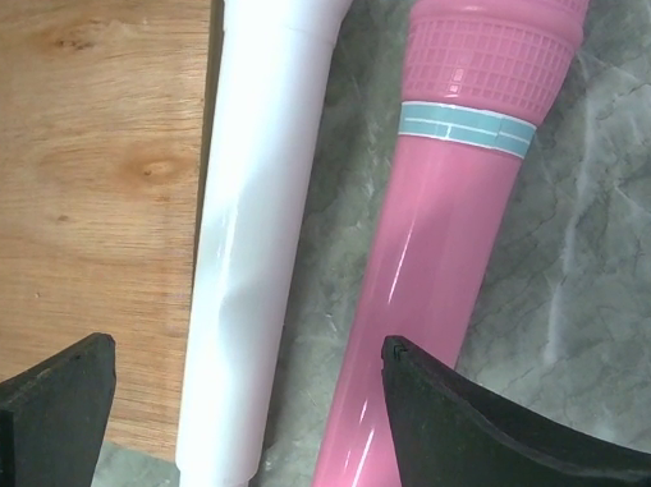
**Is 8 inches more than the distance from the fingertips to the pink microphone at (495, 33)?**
Yes.

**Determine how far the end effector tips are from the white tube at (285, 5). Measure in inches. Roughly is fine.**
4 inches.

